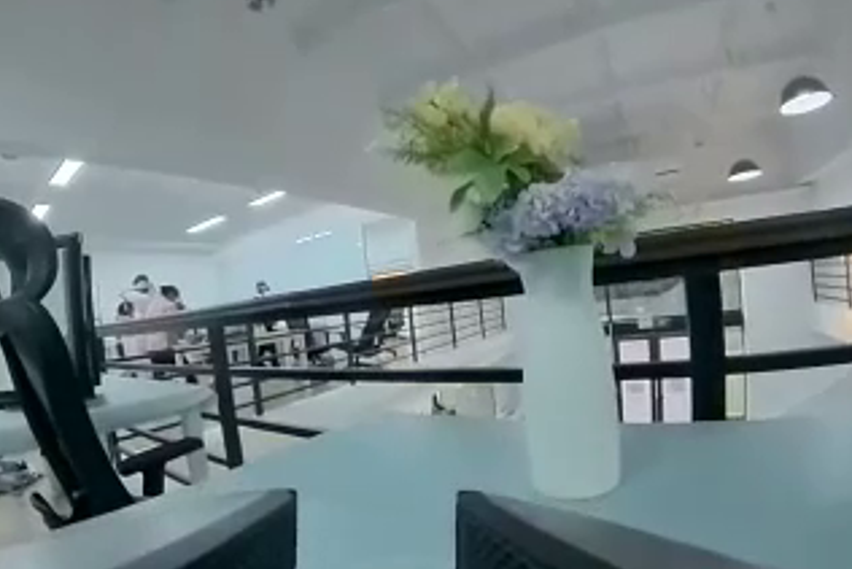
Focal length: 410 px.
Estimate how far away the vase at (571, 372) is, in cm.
39.6
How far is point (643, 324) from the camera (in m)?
6.179
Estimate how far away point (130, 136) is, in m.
2.559
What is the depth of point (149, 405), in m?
1.083
